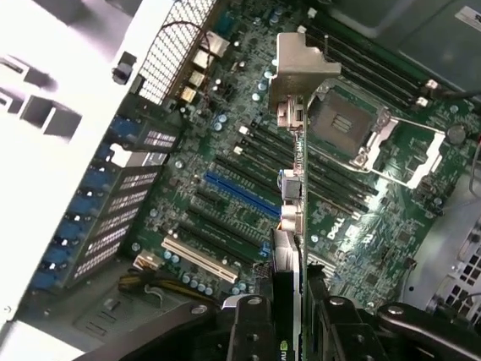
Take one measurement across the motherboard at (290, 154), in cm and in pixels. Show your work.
Real size ≈ 31.8 cm
Opposite edges: (214, 297), (356, 34)
Apparent size = √((356 - 214)² + (297 - 34)²) = 299 px
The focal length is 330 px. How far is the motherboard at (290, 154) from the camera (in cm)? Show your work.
Depth = focal length · real size / apparent size = 330 · 31.8 / 299 = 35.1 cm
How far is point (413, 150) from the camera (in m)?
0.357
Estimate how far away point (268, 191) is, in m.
0.354
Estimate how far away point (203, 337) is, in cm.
9.5
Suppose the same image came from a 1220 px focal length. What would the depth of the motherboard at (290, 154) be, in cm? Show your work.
Depth = focal length · real size / apparent size = 1220 · 31.8 / 299 = 129.8 cm
